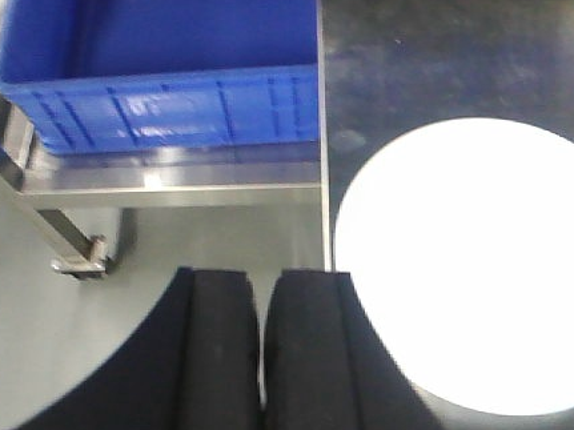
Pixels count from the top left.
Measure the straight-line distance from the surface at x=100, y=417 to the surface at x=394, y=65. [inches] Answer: 17.3 in
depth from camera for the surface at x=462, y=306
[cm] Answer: 40.9 cm
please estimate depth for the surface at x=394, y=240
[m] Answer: 0.428 m
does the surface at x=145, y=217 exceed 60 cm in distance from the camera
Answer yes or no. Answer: yes
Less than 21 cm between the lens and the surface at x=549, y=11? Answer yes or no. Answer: no
